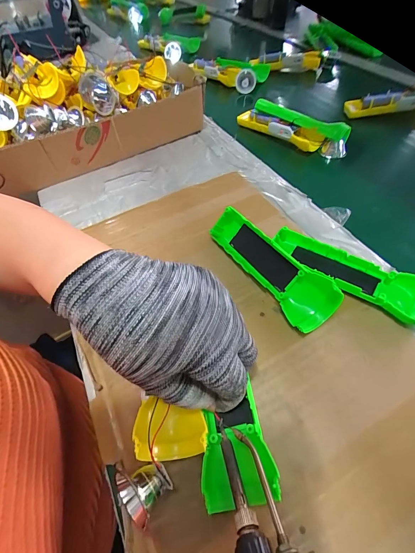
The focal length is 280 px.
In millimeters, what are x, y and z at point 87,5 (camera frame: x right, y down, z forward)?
(-709, -1603, 1653)

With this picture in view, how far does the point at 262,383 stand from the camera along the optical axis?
0.791ft

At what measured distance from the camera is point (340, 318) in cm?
27.2

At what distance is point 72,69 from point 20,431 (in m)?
0.501

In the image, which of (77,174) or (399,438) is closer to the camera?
(399,438)

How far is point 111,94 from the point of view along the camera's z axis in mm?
439

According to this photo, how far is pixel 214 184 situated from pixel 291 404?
12.03 inches

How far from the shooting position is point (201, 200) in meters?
0.388

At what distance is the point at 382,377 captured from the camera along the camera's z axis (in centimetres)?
24.0

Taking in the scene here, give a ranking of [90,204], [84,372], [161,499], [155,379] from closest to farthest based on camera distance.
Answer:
[155,379], [161,499], [84,372], [90,204]

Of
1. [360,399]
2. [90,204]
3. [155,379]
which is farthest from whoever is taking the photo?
[90,204]

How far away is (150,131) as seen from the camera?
466mm

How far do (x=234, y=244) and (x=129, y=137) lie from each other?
283 mm

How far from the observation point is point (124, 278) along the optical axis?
6.69 inches

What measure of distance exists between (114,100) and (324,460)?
535 millimetres

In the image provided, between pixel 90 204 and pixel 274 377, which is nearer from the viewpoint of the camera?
pixel 274 377

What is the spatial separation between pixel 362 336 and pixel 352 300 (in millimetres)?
38

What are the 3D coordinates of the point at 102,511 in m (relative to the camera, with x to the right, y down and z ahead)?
(-0.099, 0.222, 0.264)

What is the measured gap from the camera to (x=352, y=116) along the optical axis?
51.0cm

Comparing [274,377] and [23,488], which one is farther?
[274,377]

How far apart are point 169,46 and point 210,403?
35.61 inches

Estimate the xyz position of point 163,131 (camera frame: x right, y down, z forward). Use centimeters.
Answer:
(-7.4, -24.7, 47.6)

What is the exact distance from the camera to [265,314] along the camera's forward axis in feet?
0.916
